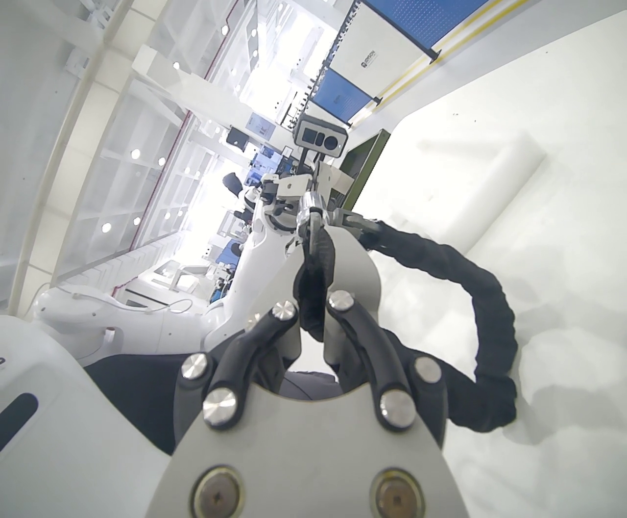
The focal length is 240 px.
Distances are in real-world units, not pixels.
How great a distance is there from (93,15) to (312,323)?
5.73 meters

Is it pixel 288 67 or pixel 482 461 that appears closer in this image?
pixel 482 461

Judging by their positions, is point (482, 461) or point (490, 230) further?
point (490, 230)

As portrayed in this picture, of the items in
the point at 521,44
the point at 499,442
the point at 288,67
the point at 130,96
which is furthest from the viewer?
the point at 288,67

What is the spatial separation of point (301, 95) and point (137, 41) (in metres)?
3.71

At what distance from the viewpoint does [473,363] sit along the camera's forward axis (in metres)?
0.24

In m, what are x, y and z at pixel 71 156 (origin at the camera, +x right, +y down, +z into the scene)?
(-4.130, -1.576, 3.668)

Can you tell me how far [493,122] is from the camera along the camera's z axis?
35.9 centimetres

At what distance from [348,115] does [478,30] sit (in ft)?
8.56

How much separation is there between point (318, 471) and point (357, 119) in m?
5.17

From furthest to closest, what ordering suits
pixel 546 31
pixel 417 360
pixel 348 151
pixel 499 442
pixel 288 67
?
pixel 288 67
pixel 546 31
pixel 348 151
pixel 499 442
pixel 417 360

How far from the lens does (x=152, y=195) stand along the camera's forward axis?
5854 millimetres

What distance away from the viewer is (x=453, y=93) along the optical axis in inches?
19.46

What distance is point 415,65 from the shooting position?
2.96 m

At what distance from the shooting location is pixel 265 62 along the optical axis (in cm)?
616.4

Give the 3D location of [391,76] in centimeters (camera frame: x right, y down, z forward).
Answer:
(109.5, -244.0, 321.9)

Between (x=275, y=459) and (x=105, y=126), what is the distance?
5.57 metres

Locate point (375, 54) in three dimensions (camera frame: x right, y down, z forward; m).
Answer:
(0.805, -2.552, 2.971)

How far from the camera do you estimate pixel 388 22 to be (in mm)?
2432

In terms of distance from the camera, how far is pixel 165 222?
6.52 metres

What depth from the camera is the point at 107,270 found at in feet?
16.32

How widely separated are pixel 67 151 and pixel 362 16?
16.273ft

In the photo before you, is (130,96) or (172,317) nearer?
(172,317)
